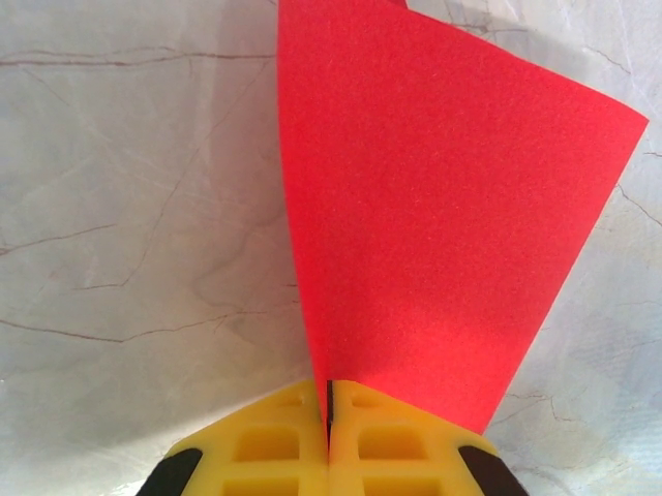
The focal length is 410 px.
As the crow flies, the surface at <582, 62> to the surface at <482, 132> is 42 mm.
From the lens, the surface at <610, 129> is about 123 mm away.
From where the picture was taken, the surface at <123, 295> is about 78 mm away.
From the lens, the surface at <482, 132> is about 101 mm away.
